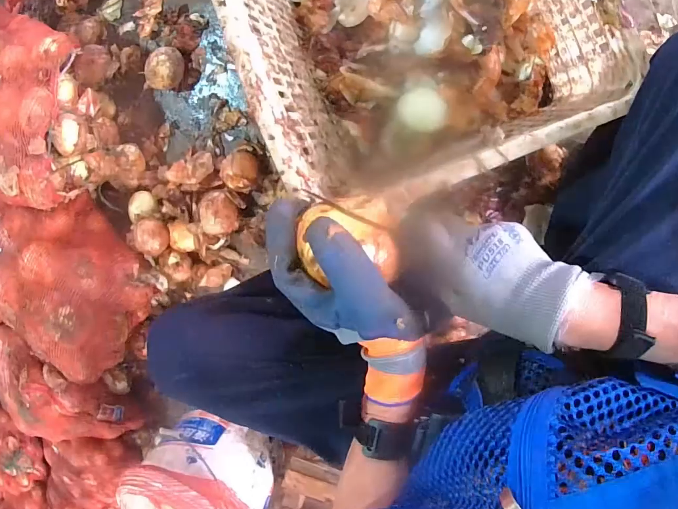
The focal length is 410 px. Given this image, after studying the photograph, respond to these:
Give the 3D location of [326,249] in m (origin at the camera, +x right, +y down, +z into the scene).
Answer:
(-0.008, -0.003, 0.263)

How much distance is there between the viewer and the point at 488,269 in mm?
257

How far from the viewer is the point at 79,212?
670mm

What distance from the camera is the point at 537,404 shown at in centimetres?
19.9

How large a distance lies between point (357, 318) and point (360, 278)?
34mm

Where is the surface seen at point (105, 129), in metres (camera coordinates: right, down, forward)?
(-0.458, -0.221, 0.651)

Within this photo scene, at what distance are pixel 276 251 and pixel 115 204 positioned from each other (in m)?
0.636

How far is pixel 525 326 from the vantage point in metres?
0.253

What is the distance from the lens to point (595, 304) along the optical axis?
0.230m

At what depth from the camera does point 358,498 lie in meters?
0.304

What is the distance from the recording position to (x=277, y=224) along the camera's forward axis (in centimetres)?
30.8

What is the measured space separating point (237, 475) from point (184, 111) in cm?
66.9

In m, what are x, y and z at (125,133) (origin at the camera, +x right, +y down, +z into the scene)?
(-0.440, -0.225, 0.703)

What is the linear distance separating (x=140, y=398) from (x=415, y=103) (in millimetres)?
928

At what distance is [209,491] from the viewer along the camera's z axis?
0.599m

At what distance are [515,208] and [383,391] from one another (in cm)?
38.6

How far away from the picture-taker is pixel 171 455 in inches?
25.51
